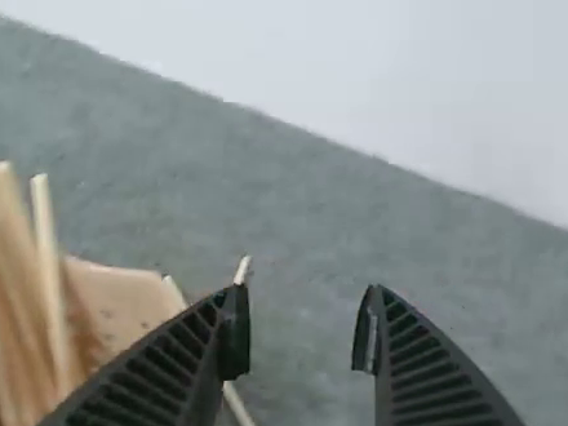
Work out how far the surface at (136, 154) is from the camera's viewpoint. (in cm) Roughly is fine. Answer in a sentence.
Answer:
In this image, the depth of the surface at (136, 154) is roughly 46 cm.
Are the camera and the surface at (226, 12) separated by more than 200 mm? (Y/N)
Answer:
Y.
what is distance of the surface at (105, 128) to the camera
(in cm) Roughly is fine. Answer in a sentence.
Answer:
From the viewpoint of this photo, the surface at (105, 128) is 47 cm away.
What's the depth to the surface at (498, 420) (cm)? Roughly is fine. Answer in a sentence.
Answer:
Along the camera's viewing axis, the surface at (498, 420) is 9 cm out.
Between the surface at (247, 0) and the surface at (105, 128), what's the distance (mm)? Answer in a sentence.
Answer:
Measured in 3D, the distance from the surface at (247, 0) to the surface at (105, 128) is 171 mm.
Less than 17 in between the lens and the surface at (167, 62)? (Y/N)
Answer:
N.
